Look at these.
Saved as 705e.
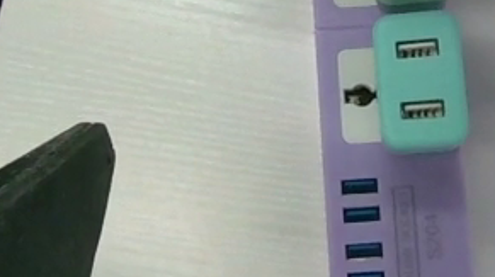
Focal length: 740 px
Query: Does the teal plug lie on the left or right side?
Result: right
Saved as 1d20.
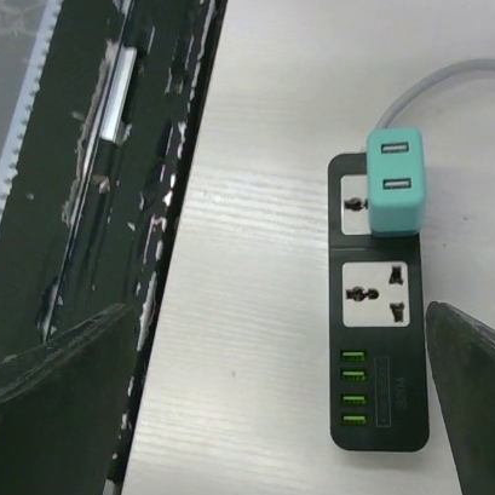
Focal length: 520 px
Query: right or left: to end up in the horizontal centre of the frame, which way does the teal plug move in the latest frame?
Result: left
